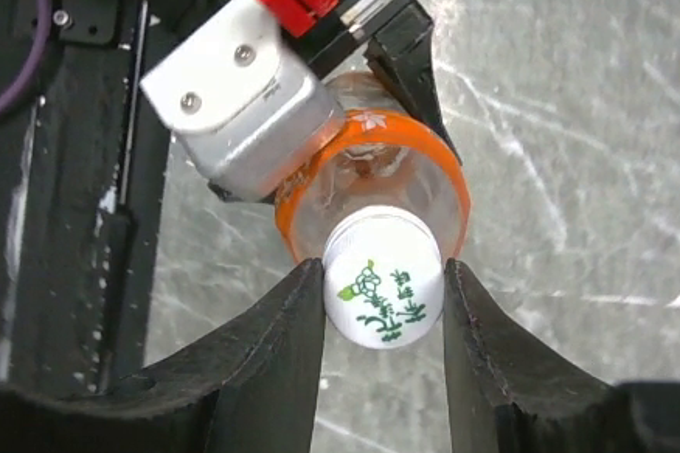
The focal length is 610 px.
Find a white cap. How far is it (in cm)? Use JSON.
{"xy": [384, 272], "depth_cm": 13.9}
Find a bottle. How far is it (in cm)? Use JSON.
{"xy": [378, 207], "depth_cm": 14.9}
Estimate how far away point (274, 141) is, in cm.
17.2
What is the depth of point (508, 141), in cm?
48.4
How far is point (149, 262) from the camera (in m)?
0.456
